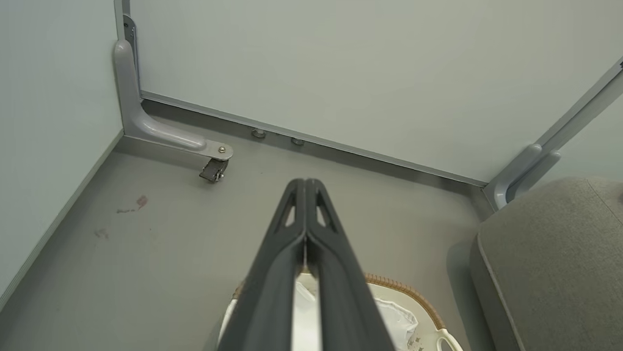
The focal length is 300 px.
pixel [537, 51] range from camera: 59 cm
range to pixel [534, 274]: 49 cm
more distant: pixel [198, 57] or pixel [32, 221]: pixel [198, 57]
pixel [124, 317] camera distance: 42 cm
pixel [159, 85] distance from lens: 63 cm
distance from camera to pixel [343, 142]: 75 cm
